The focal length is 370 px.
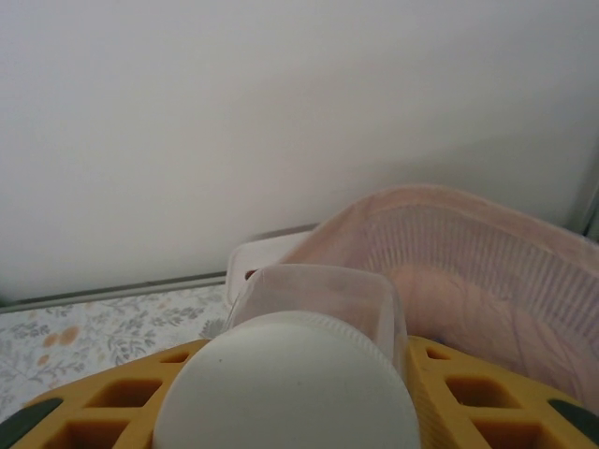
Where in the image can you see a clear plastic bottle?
(314,295)

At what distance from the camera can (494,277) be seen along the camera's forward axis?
1.011 ft

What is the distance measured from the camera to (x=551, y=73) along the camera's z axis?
1.388 feet

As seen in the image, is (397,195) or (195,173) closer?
(397,195)

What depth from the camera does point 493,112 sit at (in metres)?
0.463

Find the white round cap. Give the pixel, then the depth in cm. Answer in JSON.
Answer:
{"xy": [284, 383], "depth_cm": 5.7}

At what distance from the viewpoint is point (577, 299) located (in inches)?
10.02

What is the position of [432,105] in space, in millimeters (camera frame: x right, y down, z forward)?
(165, -147, 457)

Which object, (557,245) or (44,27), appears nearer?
(557,245)

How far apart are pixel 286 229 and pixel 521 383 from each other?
0.571m

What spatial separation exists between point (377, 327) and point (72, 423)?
0.059 meters

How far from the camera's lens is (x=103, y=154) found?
0.524 metres

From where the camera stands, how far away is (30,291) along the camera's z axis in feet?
2.720

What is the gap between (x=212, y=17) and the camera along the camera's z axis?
384mm

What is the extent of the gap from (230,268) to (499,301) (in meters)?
0.390

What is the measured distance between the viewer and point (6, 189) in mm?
587

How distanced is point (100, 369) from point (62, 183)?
12.64 inches

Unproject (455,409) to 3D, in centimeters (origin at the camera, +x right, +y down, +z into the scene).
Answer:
(2.6, 3.1, 6.0)

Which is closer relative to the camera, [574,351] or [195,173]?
[574,351]
